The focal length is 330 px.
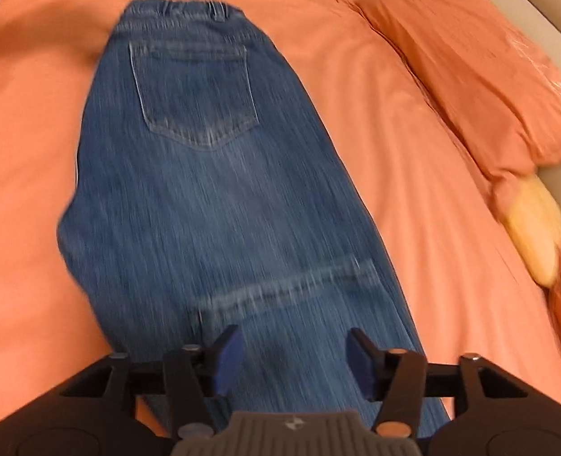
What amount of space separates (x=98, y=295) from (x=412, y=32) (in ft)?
2.68

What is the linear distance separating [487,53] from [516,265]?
18.20 inches

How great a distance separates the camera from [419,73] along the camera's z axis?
671 mm

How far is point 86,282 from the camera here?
21.3 centimetres

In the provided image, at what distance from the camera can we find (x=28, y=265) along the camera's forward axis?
0.22m

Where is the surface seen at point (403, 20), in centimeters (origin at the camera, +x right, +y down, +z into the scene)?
(29.3, -52.3, 68.5)

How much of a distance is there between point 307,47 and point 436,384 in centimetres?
61.1

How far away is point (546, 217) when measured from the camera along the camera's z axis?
54.8cm

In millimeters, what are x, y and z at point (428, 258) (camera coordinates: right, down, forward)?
(190, 36, 405)

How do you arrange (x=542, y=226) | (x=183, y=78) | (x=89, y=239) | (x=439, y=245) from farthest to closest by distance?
(x=542, y=226)
(x=439, y=245)
(x=183, y=78)
(x=89, y=239)

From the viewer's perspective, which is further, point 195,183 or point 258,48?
point 258,48

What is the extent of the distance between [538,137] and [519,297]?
0.33 metres

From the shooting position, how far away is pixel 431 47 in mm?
637

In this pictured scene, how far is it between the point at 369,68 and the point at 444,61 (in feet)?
0.61

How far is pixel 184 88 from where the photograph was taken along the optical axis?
1.048 ft

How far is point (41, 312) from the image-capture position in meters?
0.20

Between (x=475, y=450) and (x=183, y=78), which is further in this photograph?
(x=183, y=78)

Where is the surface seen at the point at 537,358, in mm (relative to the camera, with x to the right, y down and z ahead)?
(427, 208, 411)

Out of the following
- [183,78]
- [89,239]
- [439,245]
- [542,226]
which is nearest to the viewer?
[89,239]

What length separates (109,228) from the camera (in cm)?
22.6

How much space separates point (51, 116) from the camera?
27.0cm

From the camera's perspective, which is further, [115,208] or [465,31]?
[465,31]

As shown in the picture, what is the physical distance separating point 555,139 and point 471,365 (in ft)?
2.35
